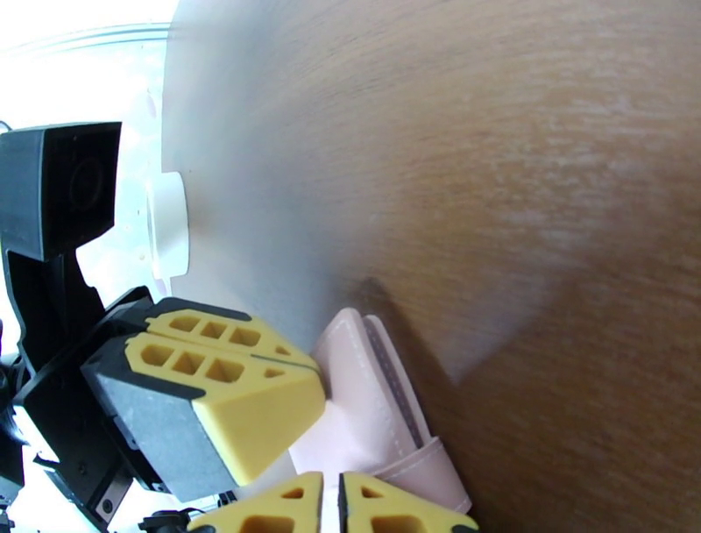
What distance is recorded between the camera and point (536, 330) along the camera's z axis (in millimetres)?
66

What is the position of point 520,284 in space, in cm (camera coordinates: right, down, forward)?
(3.5, -0.1, 6.7)

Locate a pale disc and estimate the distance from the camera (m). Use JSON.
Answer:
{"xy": [169, 223], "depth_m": 0.325}

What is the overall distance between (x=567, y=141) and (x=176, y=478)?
13.5 centimetres

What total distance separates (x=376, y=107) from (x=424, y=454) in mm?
91

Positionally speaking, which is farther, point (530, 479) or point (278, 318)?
point (278, 318)

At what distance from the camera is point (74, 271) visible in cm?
11.1

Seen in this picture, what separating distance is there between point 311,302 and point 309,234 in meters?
0.03

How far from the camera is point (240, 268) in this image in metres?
0.21

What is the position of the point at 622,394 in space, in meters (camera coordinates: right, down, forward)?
(0.050, 0.019, 0.050)

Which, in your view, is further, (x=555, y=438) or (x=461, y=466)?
(x=461, y=466)

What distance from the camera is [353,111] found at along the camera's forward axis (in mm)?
100

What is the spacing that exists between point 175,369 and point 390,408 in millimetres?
60

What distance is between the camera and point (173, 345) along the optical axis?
0.10 meters

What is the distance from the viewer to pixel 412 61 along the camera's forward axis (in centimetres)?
7.7

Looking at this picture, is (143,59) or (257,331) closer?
(257,331)

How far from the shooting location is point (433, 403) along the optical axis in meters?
0.10

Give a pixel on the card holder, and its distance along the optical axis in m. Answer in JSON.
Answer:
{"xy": [372, 412], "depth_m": 0.092}

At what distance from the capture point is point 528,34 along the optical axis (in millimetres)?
50
